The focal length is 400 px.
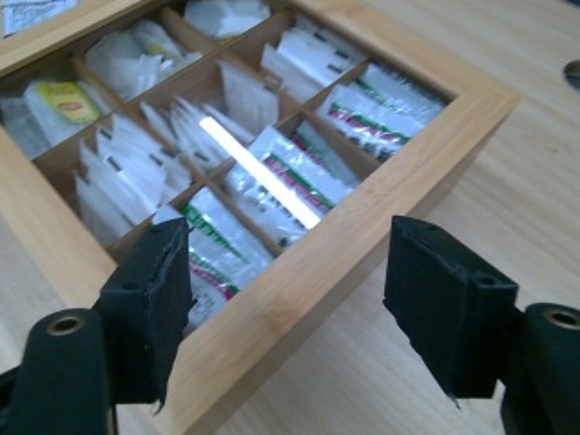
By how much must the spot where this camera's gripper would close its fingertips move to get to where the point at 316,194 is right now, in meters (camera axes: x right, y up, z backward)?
(0.013, 0.017, -0.074)

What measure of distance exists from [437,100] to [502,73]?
177 millimetres

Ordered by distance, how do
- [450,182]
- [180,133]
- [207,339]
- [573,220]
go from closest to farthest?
[207,339]
[180,133]
[450,182]
[573,220]

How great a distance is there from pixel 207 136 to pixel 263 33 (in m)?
0.09

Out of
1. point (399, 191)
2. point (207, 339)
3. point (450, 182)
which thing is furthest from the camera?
point (450, 182)

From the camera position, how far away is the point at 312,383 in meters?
0.22

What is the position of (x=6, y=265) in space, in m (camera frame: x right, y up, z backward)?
(-0.180, -0.031, -0.234)

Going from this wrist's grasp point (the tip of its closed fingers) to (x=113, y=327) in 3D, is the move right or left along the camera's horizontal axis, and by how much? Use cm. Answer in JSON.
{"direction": "left", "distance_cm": 3.1}

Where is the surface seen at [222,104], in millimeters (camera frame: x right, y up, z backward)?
(-45, 74, -254)

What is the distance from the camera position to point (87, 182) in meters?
0.19

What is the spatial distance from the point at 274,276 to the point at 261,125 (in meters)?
0.12

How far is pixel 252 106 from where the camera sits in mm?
238

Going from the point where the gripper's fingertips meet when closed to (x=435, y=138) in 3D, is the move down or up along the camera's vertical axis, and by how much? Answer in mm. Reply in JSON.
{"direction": "up", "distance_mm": 44}

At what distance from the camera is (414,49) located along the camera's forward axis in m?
0.23

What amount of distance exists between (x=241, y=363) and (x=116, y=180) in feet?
0.38

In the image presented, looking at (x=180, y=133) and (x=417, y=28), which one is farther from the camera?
(x=417, y=28)

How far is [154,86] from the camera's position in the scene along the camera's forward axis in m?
0.22

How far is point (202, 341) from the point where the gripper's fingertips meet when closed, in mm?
56

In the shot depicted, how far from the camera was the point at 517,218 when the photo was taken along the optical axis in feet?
0.92

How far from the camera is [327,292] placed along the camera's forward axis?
0.15 metres

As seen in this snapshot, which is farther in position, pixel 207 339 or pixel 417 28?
pixel 417 28

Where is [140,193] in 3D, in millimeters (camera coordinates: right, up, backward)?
(-75, 12, -192)

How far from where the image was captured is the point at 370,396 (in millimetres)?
217

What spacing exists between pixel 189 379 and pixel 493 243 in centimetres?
21.9

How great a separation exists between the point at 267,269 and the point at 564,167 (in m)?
0.26

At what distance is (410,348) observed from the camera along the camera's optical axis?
23.1cm

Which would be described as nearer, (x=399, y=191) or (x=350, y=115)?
(x=399, y=191)
